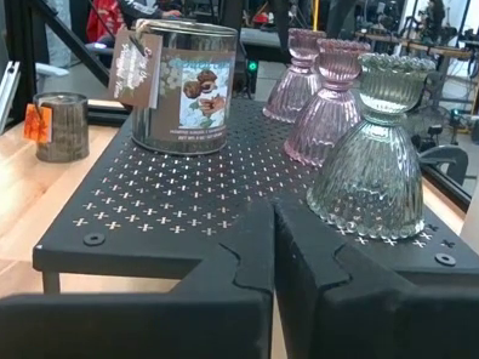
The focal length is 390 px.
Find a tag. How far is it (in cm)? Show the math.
Pixel: (36, 118)
Edge pixels: (38, 108), (38, 142)
Size in pixels = 142 - 108 = 34 px
Actual size: about 5.0 cm
Distance = focal length * actual size / size in pixels = 390 * 5.0 / 34 = 57.4 cm
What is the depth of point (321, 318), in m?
0.064
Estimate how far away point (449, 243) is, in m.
0.211
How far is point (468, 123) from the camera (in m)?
3.679
